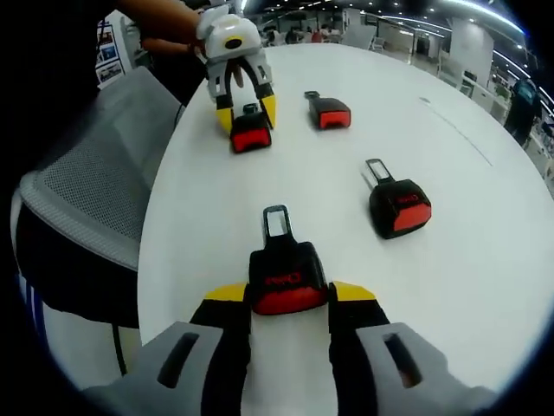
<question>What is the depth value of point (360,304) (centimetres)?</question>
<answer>7.6 cm</answer>
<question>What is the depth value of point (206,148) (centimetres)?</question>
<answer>28.2 cm</answer>
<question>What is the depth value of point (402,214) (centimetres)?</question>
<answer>13.5 cm</answer>
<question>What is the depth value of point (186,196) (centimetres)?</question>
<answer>22.0 cm</answer>
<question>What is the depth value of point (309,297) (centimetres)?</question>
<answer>10.4 cm</answer>
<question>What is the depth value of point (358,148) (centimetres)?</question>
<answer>23.8 cm</answer>
